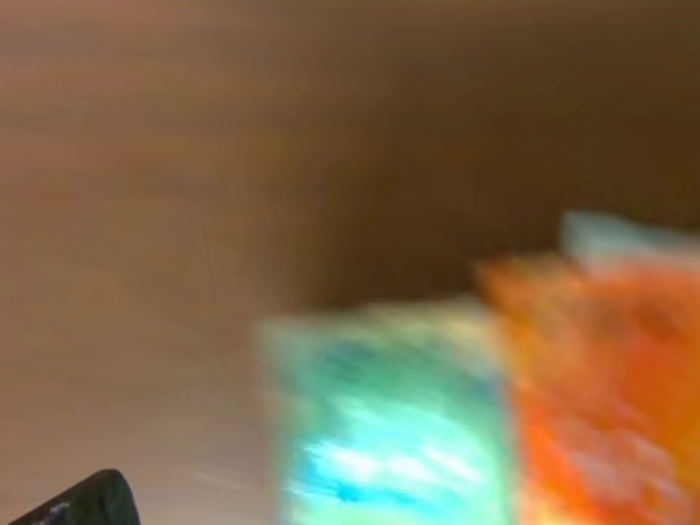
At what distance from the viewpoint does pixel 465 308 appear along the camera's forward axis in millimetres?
171

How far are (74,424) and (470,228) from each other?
4.69 inches

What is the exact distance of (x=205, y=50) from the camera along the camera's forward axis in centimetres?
18.5

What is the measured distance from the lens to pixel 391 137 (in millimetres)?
177

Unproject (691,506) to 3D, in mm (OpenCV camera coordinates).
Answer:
(72, 52, 125)

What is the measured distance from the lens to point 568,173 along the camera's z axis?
0.171 metres

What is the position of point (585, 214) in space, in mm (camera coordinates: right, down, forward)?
(65, -13, 170)

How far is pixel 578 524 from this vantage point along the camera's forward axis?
0.133 m

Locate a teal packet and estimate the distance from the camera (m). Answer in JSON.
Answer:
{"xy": [393, 478], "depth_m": 0.145}

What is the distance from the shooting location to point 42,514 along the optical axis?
0.260 ft

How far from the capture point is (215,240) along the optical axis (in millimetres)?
182

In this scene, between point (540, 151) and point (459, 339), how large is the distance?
0.062m

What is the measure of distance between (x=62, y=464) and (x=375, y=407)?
0.304 feet

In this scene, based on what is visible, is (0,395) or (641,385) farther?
(0,395)

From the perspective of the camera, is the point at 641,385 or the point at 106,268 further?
the point at 106,268

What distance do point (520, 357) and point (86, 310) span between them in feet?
0.386

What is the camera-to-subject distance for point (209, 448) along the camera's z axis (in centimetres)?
17.9
